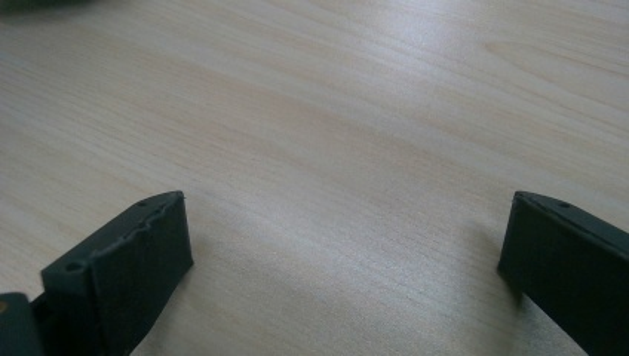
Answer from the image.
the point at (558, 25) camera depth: 154 millimetres
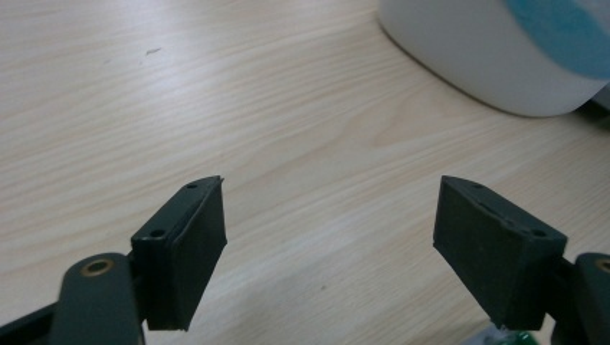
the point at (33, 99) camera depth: 197 millimetres
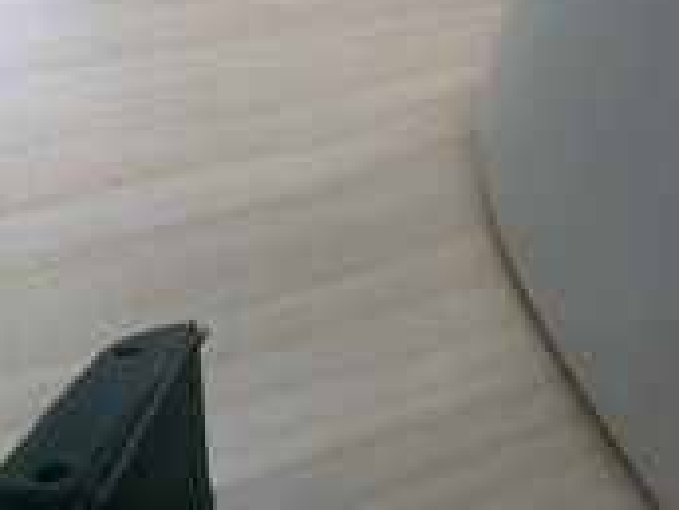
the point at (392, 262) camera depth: 157 millimetres
